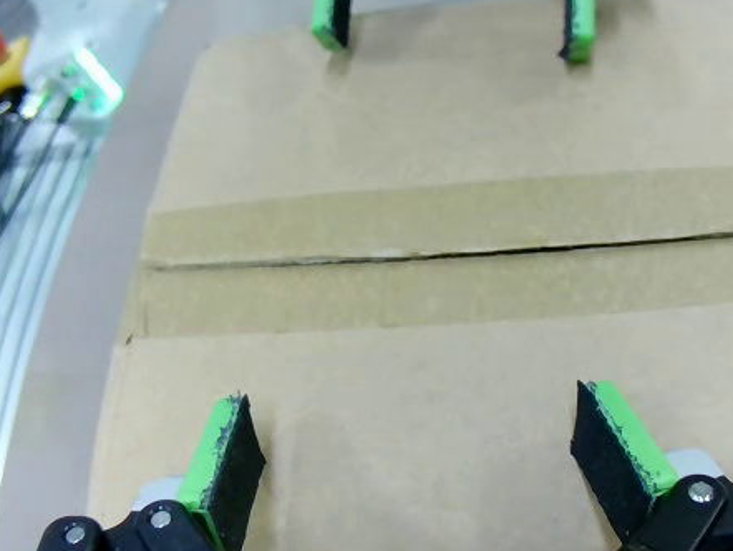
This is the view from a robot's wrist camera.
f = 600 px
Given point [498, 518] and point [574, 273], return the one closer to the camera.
Point [498, 518]
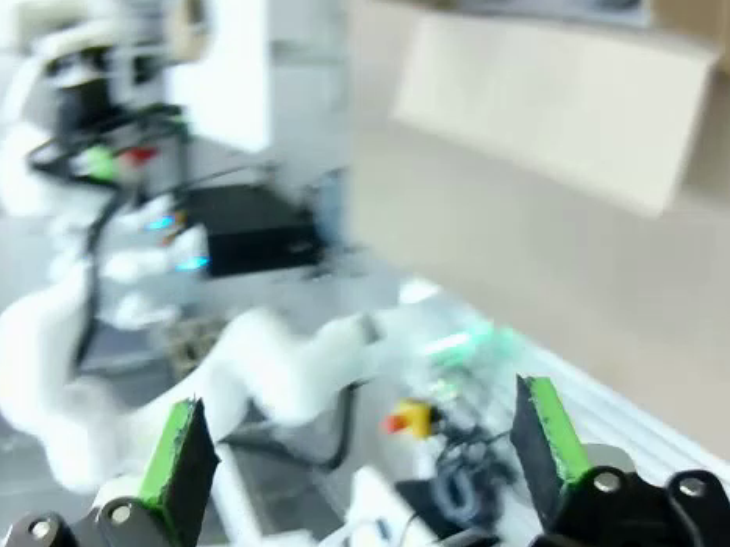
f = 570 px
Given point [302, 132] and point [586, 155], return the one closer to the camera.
Point [586, 155]
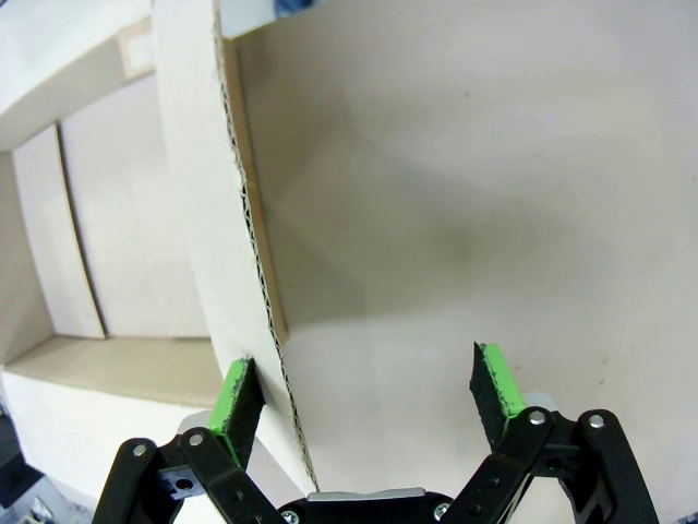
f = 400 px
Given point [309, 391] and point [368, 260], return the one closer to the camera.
Point [368, 260]
